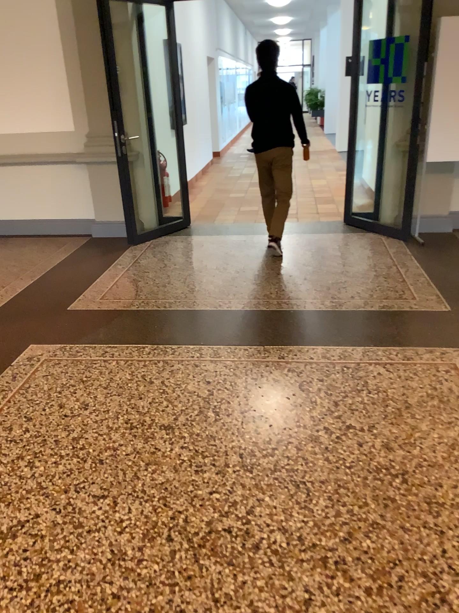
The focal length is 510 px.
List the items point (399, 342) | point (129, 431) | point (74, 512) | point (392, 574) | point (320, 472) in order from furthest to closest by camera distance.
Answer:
point (399, 342) > point (129, 431) > point (320, 472) > point (74, 512) > point (392, 574)

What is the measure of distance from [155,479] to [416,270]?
9.78 feet

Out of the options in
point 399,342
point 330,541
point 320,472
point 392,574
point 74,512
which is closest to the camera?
point 392,574

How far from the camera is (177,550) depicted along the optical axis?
5.69ft

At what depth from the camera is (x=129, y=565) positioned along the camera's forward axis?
168 cm

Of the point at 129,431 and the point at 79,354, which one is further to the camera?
the point at 79,354

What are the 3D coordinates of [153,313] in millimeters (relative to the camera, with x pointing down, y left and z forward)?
(98, 536, 3592)

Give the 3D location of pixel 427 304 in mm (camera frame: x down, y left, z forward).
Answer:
(30, -1405, 3566)

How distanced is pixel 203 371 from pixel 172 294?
1208 millimetres

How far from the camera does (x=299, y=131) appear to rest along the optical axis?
4.63 meters

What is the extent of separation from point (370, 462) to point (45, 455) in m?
1.40

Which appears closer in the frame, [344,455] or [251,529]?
[251,529]

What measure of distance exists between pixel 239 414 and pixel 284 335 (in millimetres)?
873

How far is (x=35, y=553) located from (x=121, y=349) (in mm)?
1476

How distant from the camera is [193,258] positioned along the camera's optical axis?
4691 millimetres

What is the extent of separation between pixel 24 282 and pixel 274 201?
2326 millimetres

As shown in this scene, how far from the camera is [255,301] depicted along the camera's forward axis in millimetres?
3715

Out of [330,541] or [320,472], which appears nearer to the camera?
[330,541]

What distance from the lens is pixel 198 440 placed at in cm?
228

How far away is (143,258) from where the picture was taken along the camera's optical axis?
4766 millimetres

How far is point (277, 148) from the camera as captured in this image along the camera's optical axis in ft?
14.9

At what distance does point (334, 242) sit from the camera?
496 centimetres

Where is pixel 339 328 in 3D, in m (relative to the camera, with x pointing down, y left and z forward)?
(0.18, -0.72, 3.27)
